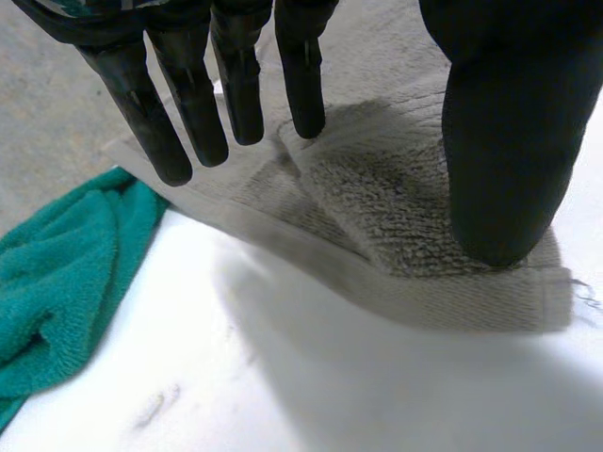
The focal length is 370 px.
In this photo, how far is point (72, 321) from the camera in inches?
8.07

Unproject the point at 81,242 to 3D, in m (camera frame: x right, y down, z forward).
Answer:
(-0.162, 0.010, 0.269)

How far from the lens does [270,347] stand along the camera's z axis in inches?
5.91

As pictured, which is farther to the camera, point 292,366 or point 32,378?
point 32,378

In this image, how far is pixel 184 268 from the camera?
0.770 ft

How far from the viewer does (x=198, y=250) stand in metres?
0.239

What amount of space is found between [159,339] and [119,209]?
16.1cm

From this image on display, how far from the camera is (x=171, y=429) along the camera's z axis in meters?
0.148

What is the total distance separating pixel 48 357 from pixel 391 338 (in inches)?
7.79

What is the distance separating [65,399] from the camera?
20.2 cm

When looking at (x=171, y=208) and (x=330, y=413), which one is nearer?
(x=330, y=413)

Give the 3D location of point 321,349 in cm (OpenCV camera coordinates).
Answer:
(0.7, 4.4, 13.6)

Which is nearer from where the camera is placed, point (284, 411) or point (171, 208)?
point (284, 411)

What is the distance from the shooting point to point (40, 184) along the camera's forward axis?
59.8cm

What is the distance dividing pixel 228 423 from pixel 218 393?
0.60 inches

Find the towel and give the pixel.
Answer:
(415, 227)

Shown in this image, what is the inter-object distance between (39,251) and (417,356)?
0.930ft

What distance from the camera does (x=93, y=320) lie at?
21.9 centimetres
